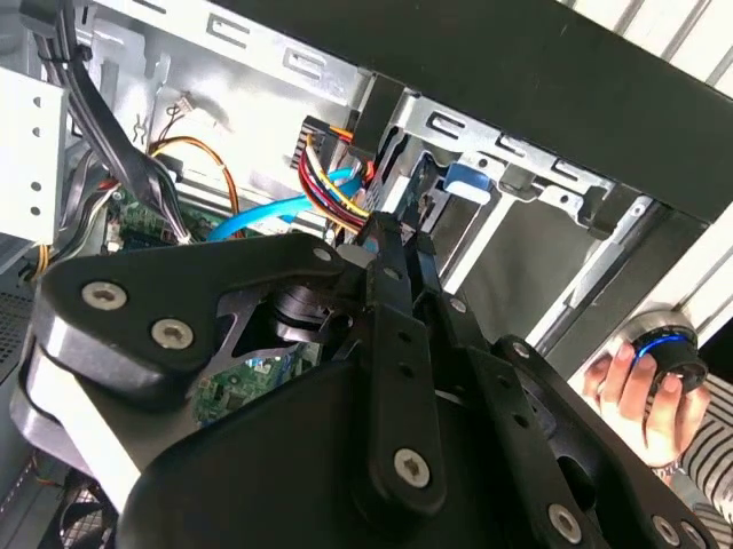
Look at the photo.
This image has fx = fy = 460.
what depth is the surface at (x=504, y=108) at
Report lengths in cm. about 13.4 centimeters
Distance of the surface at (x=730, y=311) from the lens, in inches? about 16.4 inches
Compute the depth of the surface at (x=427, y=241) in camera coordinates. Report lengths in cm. about 15.5 centimeters
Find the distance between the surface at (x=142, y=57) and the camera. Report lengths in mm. about 226 millimeters
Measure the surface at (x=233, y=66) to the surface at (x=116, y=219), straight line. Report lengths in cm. about 13.3 centimeters
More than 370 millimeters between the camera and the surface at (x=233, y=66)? no
